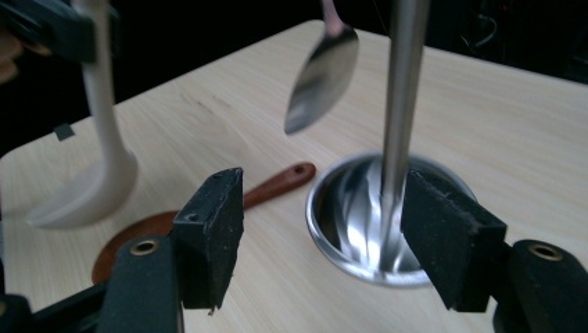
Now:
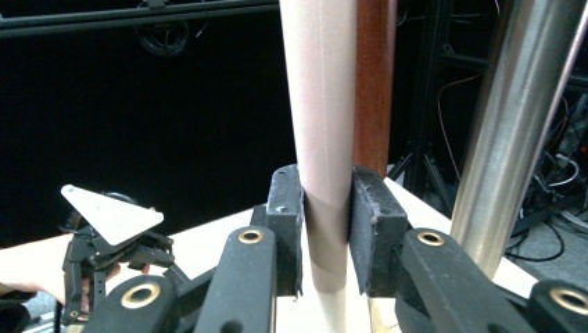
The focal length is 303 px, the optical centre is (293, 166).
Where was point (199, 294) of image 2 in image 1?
on the gripper
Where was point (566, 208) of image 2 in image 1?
hidden
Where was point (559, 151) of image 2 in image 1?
[480, 12]
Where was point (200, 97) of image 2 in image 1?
out of view
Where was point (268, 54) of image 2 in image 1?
out of view
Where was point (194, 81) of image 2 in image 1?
out of view
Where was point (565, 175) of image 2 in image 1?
[486, 34]
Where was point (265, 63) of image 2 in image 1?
out of view
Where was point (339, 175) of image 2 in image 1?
moved
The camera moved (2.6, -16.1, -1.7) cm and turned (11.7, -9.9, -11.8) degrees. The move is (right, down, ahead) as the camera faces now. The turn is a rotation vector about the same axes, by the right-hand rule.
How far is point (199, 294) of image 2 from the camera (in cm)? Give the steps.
Match in image 1: it moves with the camera, so can't triangulate
Estimated depth ≈ 6.3 cm
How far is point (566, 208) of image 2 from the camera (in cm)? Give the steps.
Match in image 1: hidden, so can't triangulate
Estimated depth ≈ 138.9 cm
